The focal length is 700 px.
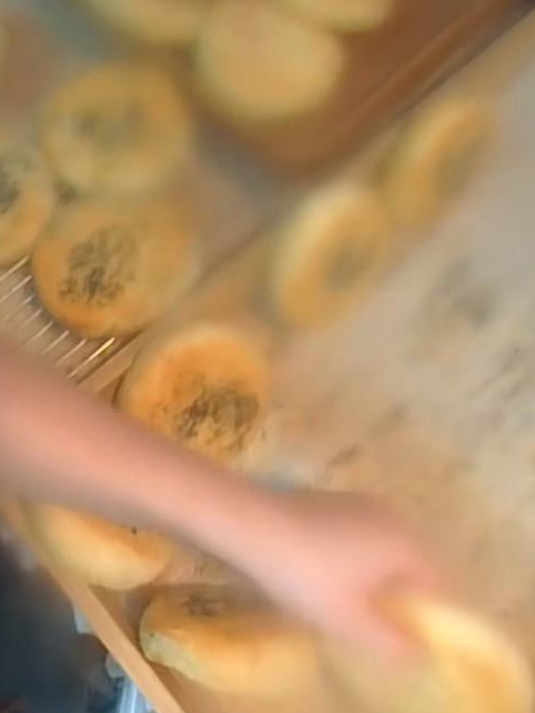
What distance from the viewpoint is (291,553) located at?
35.0cm

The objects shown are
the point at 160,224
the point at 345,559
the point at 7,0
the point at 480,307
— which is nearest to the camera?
the point at 345,559

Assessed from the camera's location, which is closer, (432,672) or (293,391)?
(432,672)

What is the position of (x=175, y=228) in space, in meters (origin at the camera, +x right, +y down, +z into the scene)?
(-0.065, -0.091, 0.490)

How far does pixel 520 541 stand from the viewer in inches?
20.49

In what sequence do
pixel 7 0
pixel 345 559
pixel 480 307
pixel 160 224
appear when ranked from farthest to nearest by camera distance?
pixel 7 0
pixel 480 307
pixel 160 224
pixel 345 559

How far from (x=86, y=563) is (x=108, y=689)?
775 mm

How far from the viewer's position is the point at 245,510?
1.154 ft

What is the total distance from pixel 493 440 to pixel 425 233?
163 mm

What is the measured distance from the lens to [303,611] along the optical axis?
355 mm

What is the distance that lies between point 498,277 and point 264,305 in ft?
0.612

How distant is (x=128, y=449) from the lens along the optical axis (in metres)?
0.346

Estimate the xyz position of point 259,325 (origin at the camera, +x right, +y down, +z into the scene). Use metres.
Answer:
(-0.006, -0.024, 0.526)

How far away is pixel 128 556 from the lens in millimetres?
430

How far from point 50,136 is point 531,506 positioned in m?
0.461

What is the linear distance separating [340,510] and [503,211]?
0.997 ft

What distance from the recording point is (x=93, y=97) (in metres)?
0.545

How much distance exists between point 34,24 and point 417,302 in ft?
1.422

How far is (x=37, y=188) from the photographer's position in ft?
1.701

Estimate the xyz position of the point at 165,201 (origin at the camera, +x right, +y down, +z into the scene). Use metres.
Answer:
(-0.074, -0.112, 0.500)

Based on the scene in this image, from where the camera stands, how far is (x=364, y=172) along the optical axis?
19.76 inches

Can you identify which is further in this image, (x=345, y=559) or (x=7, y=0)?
(x=7, y=0)
